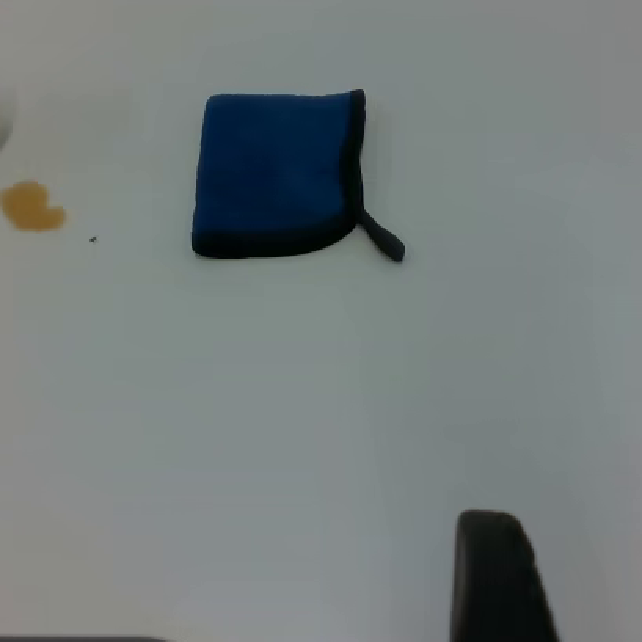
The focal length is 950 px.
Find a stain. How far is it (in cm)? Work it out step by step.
Position in the image: (25, 207)
Edges: (14, 223), (47, 194)
Apparent size = √((47 - 14)² + (223 - 194)²) = 44 px
Physical size ≈ 2.8 cm
Depth = focal length · physical size / apparent size = 950 · 2.8 / 44 = 60.5 cm
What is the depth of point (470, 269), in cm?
57.0
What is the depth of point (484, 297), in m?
0.560
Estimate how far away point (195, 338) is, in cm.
55.8
